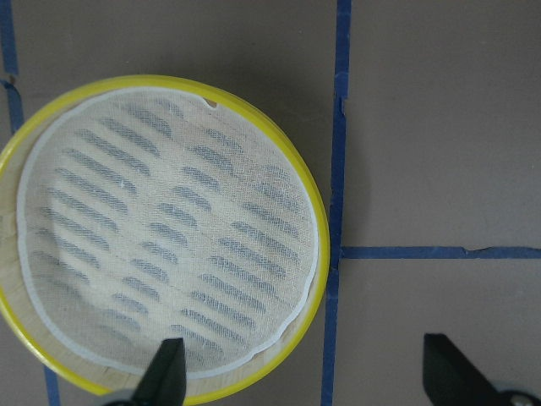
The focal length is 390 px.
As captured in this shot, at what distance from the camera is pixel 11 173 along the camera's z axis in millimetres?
252

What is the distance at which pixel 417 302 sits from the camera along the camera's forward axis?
32.5 cm

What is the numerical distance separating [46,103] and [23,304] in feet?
0.473

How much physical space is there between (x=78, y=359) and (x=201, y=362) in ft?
0.288

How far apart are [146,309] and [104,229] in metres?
0.068

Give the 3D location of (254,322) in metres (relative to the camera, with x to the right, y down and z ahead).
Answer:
(-0.013, 0.091, 0.298)

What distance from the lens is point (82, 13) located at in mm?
275

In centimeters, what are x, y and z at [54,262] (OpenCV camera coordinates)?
(-15.8, 4.3, 28.4)

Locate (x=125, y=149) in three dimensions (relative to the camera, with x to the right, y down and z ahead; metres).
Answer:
(-0.101, -0.037, 0.269)

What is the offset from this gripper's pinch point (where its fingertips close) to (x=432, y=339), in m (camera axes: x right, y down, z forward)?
(0.045, -0.009, -0.021)

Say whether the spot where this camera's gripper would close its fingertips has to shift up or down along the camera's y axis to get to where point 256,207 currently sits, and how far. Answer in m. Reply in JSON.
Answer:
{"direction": "up", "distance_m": 0.054}

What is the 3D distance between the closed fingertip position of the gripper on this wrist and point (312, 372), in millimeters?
201

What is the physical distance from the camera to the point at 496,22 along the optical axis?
27.8 cm

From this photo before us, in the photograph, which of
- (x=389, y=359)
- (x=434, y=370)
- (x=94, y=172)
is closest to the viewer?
(x=434, y=370)

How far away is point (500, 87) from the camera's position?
0.288 metres

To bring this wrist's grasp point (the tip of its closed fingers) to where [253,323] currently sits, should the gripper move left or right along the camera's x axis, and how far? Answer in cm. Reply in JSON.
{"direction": "left", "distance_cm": 2.6}

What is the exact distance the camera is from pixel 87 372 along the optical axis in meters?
0.276

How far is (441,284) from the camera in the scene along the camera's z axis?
322mm

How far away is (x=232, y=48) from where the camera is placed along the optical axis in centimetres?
28.1

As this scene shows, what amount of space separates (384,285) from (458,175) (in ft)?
0.342

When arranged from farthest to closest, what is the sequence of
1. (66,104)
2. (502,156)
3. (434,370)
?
(502,156), (66,104), (434,370)

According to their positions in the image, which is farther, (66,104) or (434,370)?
(66,104)

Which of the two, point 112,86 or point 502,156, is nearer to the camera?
point 112,86

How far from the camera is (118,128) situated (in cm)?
26.5

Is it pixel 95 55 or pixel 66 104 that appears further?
pixel 95 55

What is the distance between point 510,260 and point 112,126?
320mm

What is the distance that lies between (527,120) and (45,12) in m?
0.359
